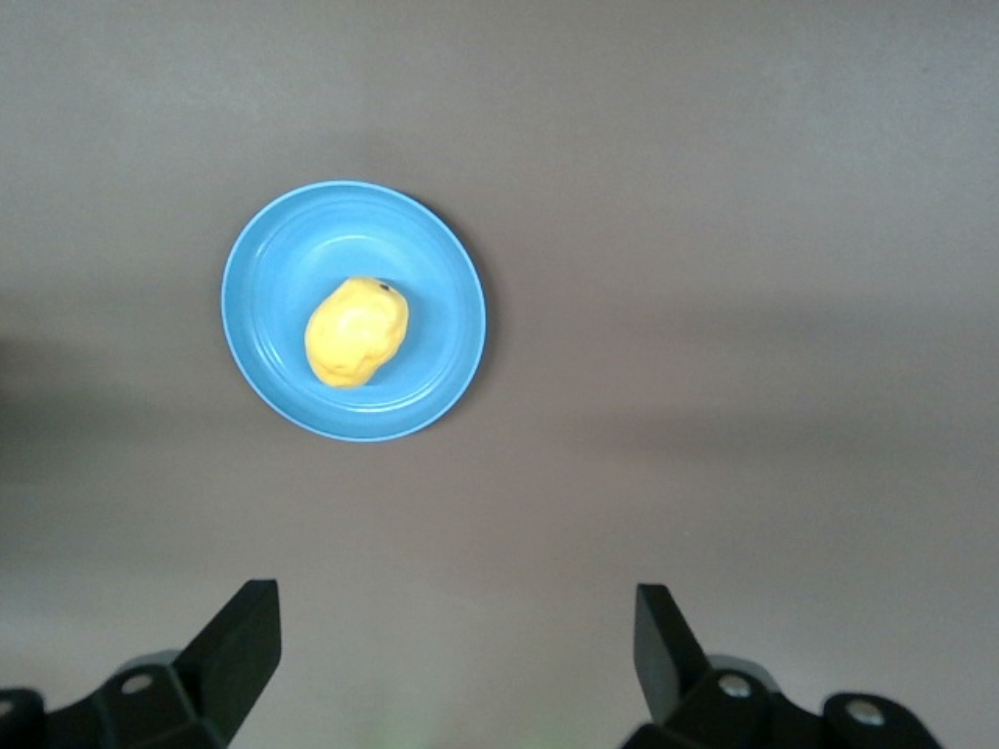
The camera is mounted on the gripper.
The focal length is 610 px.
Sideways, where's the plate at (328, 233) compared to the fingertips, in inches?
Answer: 5 inches left
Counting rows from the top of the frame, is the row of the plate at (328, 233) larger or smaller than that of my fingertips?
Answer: Smaller
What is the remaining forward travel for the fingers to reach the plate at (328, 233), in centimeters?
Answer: About 31 centimeters
